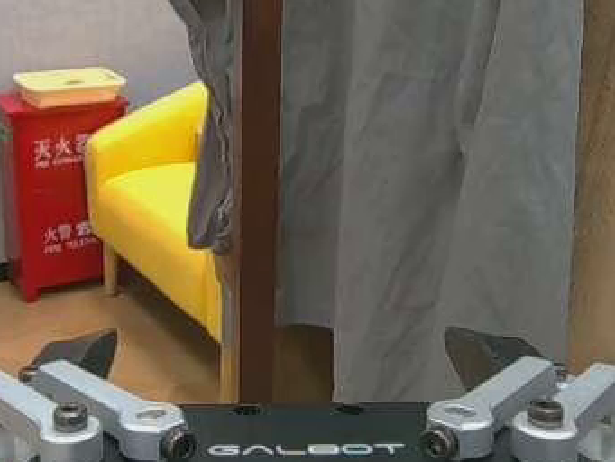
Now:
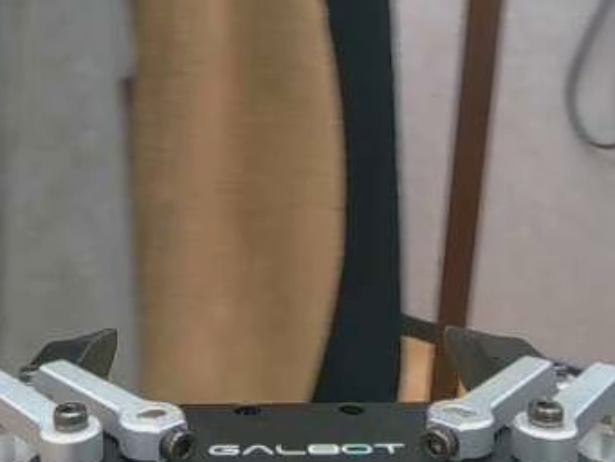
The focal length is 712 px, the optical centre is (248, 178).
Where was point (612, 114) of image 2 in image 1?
out of view
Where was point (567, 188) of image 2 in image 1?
out of view
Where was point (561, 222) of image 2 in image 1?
out of view
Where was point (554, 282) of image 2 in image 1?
out of view
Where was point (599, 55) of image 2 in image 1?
out of view
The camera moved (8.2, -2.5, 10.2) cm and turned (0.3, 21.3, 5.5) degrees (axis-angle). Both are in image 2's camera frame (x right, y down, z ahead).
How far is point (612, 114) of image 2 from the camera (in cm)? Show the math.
Match in image 1: out of view, so can't triangulate
Depth ~ 151.9 cm
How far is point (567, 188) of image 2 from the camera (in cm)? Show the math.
Match in image 1: out of view, so can't triangulate
Depth ~ 160.9 cm
